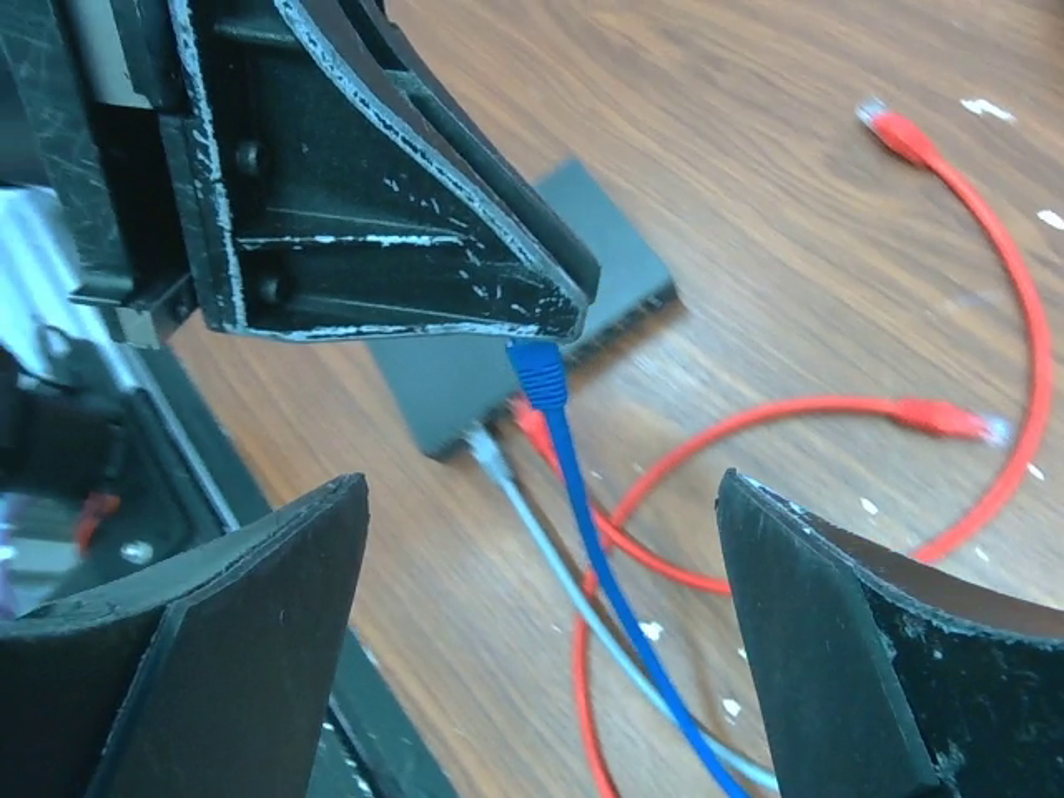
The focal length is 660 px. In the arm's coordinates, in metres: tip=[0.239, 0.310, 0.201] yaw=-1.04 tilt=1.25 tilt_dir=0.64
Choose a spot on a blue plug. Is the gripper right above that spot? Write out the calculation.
Blue plug: pixel (536, 371)
Going straight down, the gripper lands at: (665, 573)
Error right in the image ≈ -0.006 m
Error up in the image ≈ 0.036 m
Image right, in the arm's axes = (cos(yaw), sin(yaw)) = (cos(-1.04), sin(-1.04)) = (0.506, -0.862)
Image up, in the arm's axes = (-sin(yaw), cos(yaw)) = (0.862, 0.506)
Move = error right · image right + error up · image up = -0.006 · (0.506, -0.862) + 0.036 · (0.862, 0.506) = (0.028, 0.023) m
Target = tip + move = (0.239, 0.310) + (0.028, 0.023) = (0.267, 0.333) m
Distance to move = √(0.028² + 0.023²) = 0.036 m
Lined up (within 0.02 m)? 0.036 ≥ 0.02, so no
